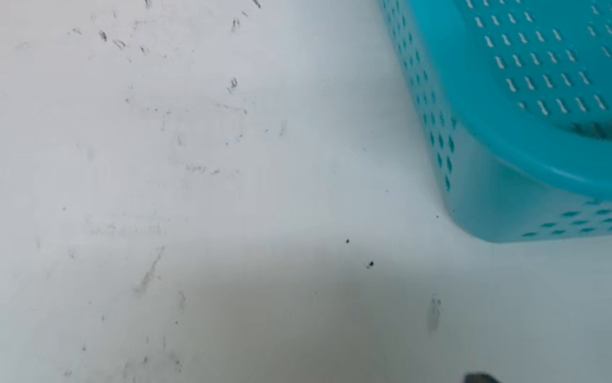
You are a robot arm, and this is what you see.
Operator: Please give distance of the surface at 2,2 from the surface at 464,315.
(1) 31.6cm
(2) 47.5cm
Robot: (1) 31.6cm
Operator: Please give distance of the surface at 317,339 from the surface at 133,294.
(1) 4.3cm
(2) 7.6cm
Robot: (2) 7.6cm
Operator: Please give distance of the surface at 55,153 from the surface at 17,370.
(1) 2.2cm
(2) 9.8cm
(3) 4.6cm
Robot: (2) 9.8cm
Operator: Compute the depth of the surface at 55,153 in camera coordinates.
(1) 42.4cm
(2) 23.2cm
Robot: (2) 23.2cm
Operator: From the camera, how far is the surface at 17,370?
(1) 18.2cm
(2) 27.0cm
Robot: (1) 18.2cm
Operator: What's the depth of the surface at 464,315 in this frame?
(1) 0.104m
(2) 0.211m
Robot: (2) 0.211m
